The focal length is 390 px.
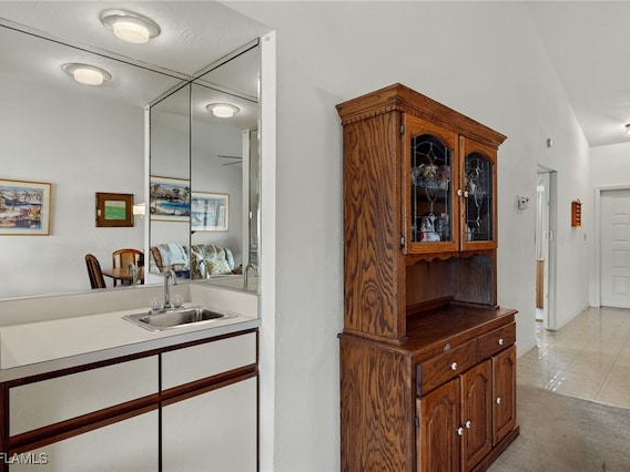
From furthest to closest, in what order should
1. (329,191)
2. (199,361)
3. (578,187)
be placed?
(578,187)
(329,191)
(199,361)

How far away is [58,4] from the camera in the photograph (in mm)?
1492

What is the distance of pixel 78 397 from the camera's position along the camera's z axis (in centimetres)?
124

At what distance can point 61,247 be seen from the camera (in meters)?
1.70

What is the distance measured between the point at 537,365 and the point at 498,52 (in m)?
2.95

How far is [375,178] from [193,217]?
1046 millimetres

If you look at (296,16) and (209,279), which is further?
(209,279)

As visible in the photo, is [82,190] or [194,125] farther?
[194,125]

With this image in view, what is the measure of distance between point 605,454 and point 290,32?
112 inches

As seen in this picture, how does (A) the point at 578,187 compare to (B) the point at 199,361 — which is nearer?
(B) the point at 199,361

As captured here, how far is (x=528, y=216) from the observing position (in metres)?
4.07

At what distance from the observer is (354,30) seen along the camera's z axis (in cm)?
202

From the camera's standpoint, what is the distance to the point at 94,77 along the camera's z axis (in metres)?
1.86

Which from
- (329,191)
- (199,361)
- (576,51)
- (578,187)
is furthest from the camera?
(578,187)

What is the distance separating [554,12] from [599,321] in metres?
4.08

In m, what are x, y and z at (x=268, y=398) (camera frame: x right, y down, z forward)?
(-0.20, 0.71, 1.70)

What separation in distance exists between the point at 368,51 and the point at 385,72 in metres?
0.17

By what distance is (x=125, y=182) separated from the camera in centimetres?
195

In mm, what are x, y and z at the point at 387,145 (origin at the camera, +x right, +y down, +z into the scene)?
(317, -394, 1692)

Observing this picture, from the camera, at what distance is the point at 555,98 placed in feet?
15.8

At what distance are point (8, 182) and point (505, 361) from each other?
8.55 ft

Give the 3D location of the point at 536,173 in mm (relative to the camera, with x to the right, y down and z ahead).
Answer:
(2470, -699, 4282)

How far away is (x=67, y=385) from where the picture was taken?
1.22 m
